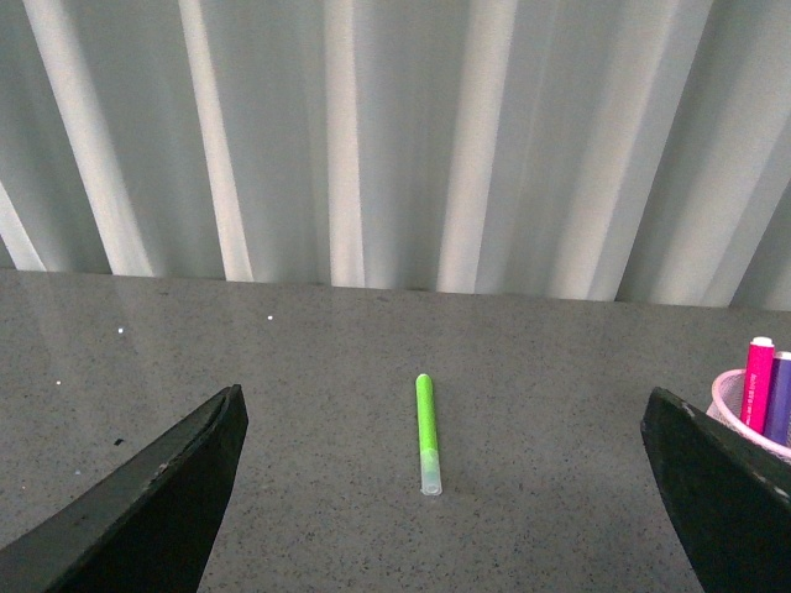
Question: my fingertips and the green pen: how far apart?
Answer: Approximately 36 centimetres

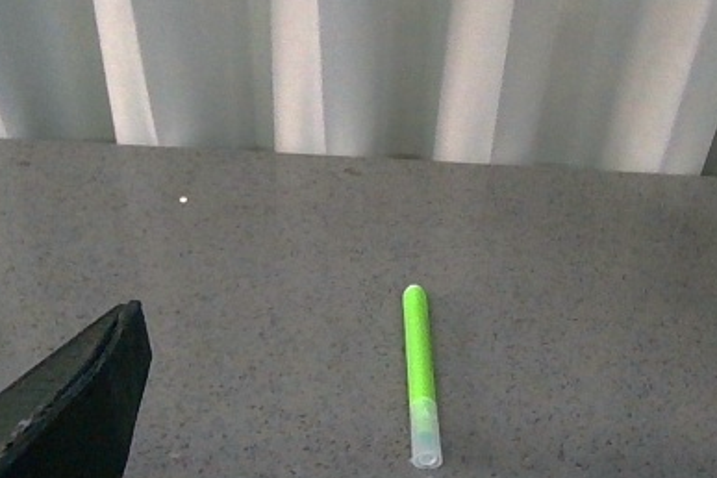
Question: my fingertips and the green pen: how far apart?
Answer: Approximately 36 centimetres

